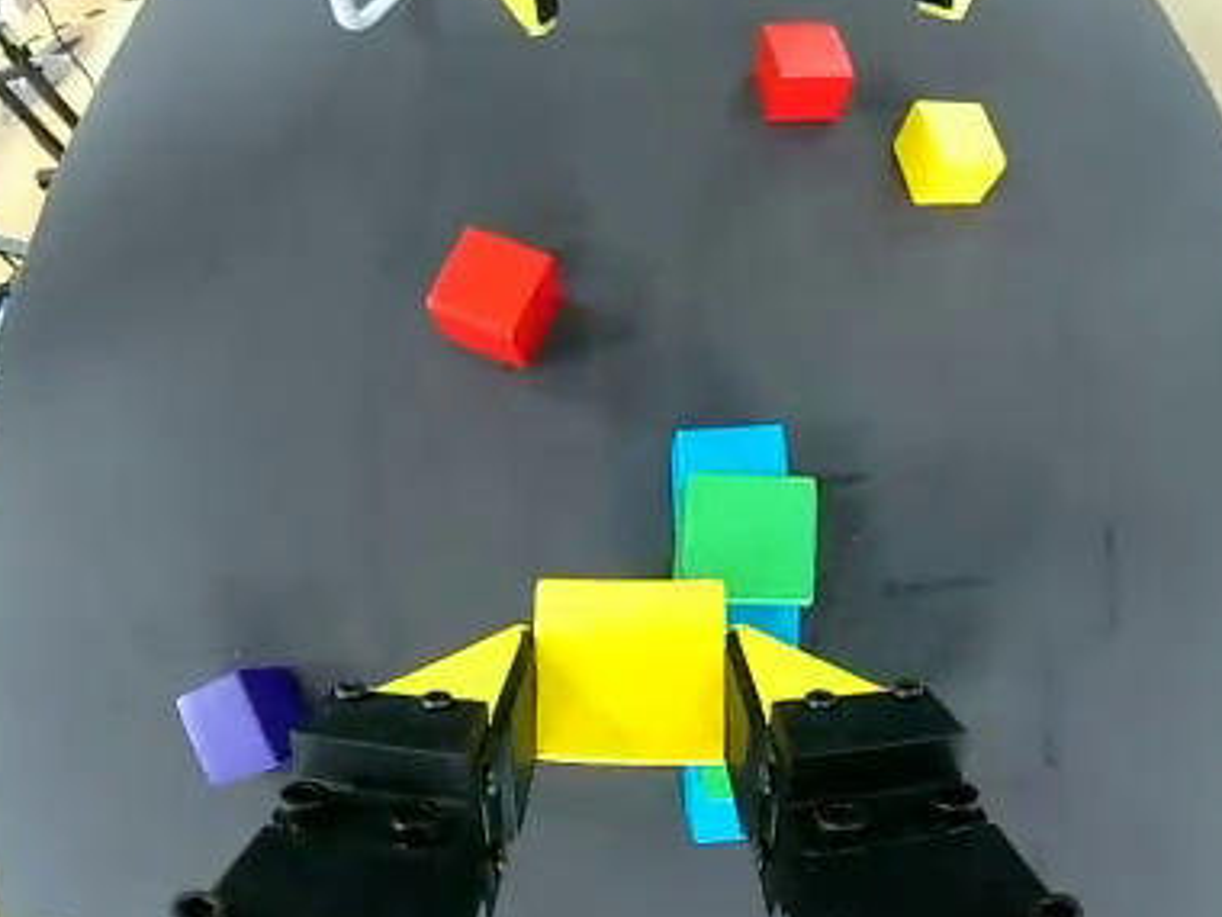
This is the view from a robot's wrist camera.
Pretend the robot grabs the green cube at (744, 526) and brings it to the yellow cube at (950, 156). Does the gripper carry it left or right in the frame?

right

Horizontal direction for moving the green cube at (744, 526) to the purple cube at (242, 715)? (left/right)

left

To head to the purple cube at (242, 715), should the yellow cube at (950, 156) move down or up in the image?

down

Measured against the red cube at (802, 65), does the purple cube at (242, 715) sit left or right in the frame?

left

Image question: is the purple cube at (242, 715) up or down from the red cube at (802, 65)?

down

